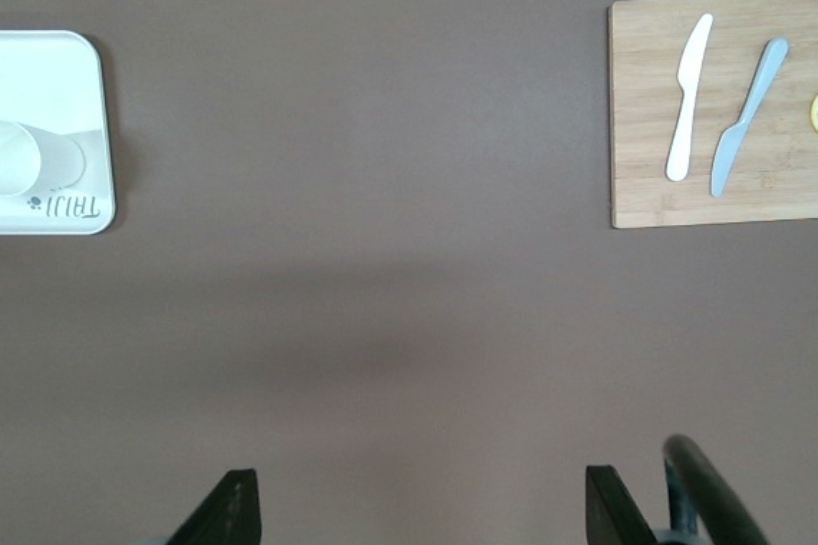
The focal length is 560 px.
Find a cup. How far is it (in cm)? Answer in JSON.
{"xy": [42, 159], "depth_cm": 54.5}
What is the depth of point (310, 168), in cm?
62.2
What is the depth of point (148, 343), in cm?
65.8
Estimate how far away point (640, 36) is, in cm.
58.6
